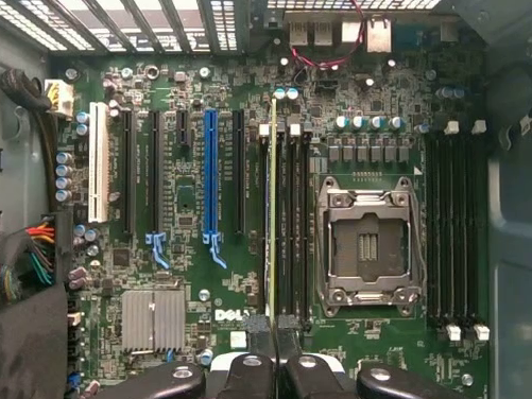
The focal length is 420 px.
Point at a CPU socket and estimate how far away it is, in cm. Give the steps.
Position in the image: (365, 247)
Edges: (370, 190), (370, 305)
Size in pixels = 305 - 190 = 115 px
Real size ≈ 8.4 cm
Depth = focal length * real size / size in pixels = 420 * 8.4 / 115 = 30.7 cm
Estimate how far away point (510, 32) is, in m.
0.247
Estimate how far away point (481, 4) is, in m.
0.245
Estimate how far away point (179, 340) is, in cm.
30.1
